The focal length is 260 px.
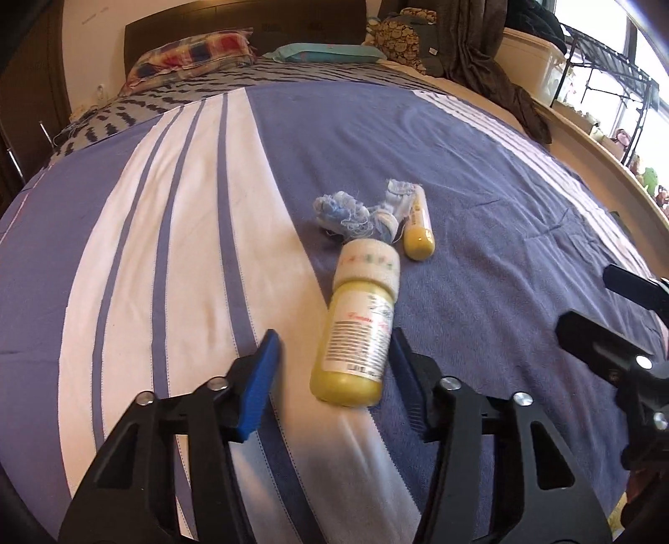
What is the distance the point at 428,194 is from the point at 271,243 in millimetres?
142

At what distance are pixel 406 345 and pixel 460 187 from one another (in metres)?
0.203

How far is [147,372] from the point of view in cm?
10.5

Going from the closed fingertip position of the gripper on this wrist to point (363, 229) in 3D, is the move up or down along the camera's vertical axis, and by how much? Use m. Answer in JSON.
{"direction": "up", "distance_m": 0.059}

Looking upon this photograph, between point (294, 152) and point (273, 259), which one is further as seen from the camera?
point (294, 152)

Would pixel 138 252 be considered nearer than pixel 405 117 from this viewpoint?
Yes

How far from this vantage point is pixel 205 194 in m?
0.199

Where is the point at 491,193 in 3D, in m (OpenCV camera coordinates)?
(0.171, -0.084, 0.238)

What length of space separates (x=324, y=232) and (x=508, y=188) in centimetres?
25.7

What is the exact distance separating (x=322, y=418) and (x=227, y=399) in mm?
50

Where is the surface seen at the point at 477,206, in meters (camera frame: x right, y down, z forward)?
(0.134, -0.060, 0.213)

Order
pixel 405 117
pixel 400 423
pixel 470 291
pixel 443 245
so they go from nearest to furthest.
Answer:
1. pixel 400 423
2. pixel 470 291
3. pixel 443 245
4. pixel 405 117

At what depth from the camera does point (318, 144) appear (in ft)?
0.863

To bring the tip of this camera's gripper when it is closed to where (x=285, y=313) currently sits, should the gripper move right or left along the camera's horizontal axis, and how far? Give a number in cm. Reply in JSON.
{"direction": "left", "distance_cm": 2.6}

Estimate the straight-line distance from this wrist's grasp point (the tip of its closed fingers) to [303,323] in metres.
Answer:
0.018

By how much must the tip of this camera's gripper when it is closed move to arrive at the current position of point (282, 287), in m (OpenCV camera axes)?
(-0.030, -0.025, 0.013)

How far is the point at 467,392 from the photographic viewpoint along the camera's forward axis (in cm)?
7.0

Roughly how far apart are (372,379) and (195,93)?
83.3 cm

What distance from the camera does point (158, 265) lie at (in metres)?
0.149

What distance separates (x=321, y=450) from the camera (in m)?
0.092

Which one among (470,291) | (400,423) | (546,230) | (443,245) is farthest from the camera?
(546,230)

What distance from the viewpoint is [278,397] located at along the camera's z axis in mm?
107

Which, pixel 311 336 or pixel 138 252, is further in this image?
pixel 138 252

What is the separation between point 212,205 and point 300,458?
188mm

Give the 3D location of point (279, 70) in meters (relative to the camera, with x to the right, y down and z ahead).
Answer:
(-0.200, -0.720, 0.706)

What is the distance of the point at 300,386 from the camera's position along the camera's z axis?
111mm

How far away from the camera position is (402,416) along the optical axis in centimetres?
10.3
